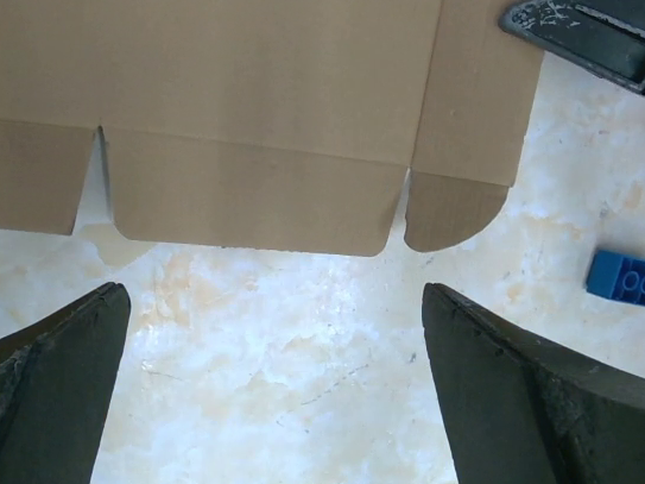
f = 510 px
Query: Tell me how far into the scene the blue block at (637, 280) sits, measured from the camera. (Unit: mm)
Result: It's 373 millimeters away.
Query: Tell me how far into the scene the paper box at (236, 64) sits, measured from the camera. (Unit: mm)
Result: It's 274 millimeters away.
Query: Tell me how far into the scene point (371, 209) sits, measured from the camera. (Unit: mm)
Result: It's 317 millimeters away.
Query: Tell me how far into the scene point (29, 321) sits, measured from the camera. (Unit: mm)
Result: It's 263 millimeters away.
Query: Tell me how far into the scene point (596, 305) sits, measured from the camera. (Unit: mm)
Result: It's 391 millimeters away.
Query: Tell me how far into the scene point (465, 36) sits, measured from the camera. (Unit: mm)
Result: It's 314 millimeters away.
